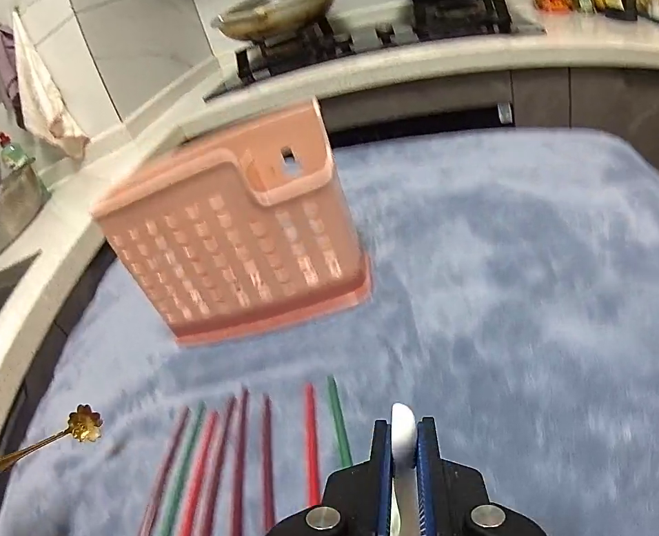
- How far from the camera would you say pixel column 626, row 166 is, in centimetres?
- Roughly 37.2 cm.
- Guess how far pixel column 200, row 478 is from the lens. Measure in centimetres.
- I'd estimate 25.8 cm.
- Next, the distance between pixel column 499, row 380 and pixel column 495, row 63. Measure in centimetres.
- Around 67.8 cm.
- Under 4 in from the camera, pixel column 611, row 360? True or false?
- False.
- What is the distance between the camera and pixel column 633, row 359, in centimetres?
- 20.9 cm, roughly.
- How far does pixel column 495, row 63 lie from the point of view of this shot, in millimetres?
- 696 mm.
